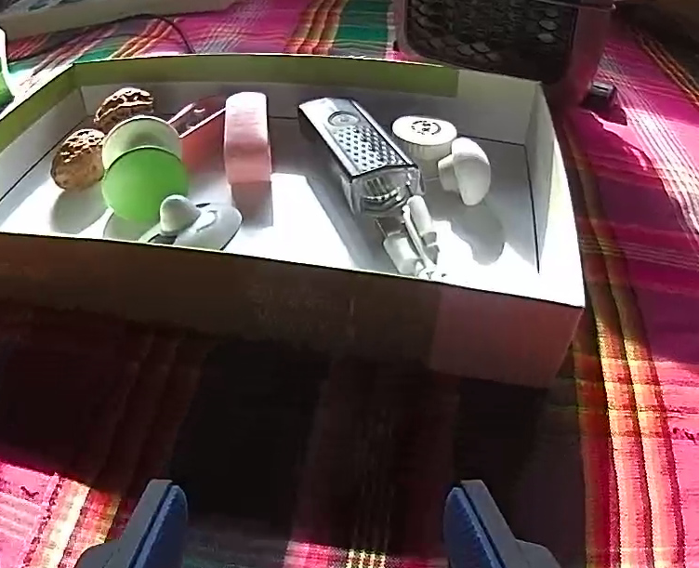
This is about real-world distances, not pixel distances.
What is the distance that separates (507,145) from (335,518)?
19.3 centimetres

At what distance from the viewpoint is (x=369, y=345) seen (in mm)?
160

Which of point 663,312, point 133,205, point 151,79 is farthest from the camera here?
point 151,79

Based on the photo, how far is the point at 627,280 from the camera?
197mm

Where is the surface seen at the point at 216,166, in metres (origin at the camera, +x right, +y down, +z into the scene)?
(-0.058, -0.052, 0.244)

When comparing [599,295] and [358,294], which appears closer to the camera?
[358,294]

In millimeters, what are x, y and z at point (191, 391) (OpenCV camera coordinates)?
(-46, 31, 160)

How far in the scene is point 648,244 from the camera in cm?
21.3

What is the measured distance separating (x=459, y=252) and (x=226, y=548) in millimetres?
127

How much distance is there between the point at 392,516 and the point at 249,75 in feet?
0.70

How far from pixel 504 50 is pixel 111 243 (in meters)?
0.22

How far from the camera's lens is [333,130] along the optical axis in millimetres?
224

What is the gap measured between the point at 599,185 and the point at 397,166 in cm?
10.4

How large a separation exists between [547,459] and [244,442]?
3.25 inches

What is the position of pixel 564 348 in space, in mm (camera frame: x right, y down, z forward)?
(58, 16, 146)

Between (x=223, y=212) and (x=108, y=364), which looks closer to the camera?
(x=108, y=364)

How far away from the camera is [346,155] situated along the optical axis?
0.21 m

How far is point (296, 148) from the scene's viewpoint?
254mm

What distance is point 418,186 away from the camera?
22.0cm

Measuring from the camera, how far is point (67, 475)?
13.8cm

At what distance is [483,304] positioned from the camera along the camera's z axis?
0.464 feet

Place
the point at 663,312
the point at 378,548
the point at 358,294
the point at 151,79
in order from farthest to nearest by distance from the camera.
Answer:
the point at 151,79
the point at 663,312
the point at 358,294
the point at 378,548

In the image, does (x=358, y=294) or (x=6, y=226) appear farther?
(x=6, y=226)
